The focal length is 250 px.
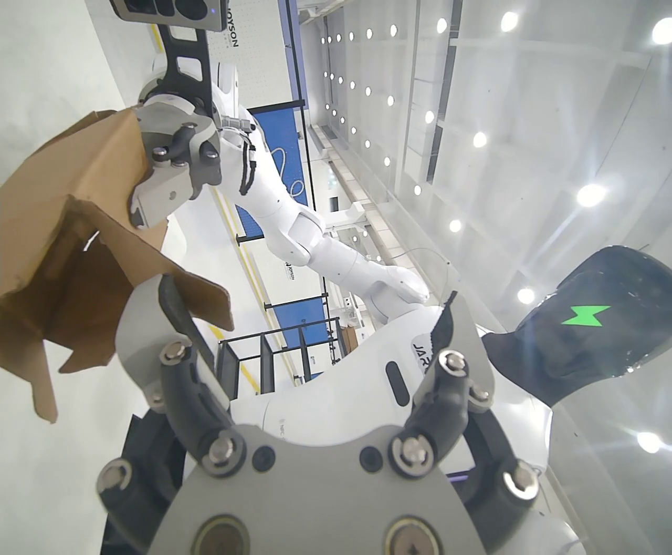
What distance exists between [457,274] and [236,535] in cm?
530.4

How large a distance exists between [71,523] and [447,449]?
38.8cm

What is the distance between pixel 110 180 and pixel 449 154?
204.58 inches

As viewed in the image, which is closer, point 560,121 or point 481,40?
point 560,121

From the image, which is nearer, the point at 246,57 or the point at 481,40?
the point at 246,57

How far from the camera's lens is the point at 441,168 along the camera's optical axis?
447.5cm

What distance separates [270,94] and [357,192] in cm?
461.4

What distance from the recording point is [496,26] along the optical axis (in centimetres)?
290.3

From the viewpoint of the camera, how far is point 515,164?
3.244 m

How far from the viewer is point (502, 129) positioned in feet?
10.784

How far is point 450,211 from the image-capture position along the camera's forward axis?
451.4 centimetres

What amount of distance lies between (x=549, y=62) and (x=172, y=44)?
426.3cm

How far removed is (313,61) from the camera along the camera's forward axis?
6231mm

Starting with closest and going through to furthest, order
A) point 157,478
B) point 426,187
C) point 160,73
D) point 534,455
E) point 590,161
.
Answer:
point 157,478 < point 160,73 < point 534,455 < point 590,161 < point 426,187

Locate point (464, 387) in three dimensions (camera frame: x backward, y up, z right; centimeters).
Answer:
(-7.4, -3.2, 4.3)

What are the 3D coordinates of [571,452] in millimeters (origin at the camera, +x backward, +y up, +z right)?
(-2905, -2190, 3225)

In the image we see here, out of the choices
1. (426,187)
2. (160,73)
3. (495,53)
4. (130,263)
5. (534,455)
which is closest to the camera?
(130,263)

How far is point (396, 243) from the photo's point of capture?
6.065 m

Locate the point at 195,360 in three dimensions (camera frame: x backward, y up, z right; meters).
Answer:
(-0.079, -0.025, -0.040)

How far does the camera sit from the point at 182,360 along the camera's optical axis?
0.241 feet

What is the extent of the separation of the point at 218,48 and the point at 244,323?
2.743 m

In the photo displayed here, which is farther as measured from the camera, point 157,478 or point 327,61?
point 327,61

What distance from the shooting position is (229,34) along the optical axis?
2.020 meters
